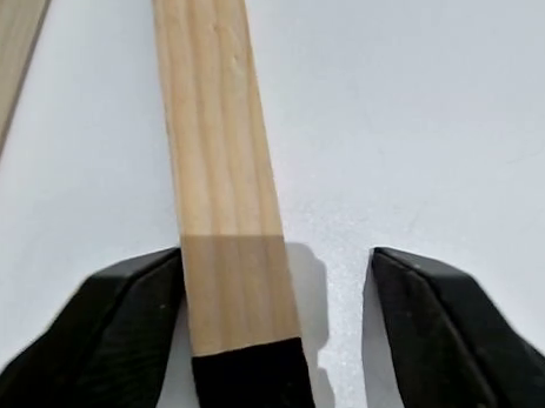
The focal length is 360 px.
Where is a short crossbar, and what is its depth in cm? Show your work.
Location: (215, 156)
Edge pixels: (174, 187), (271, 171)
Size in the image = √((271 - 174)² + (187 - 171)²) = 98 px
Real size ≈ 2.6 cm
Distance = focal length · real size / size in the image = 360 · 2.6 / 98 = 9.6 cm
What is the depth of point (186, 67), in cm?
10.2
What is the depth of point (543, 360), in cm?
5.7
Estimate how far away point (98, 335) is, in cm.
6.1
